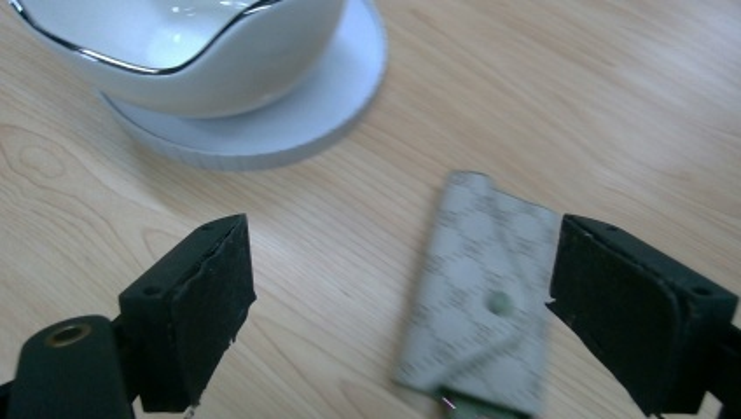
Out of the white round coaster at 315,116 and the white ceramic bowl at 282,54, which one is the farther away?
The white round coaster is the more distant one.
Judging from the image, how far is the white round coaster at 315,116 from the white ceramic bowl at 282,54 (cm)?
I'd say 6.0 cm.
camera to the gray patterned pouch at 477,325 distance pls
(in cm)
15.8 cm from the camera.
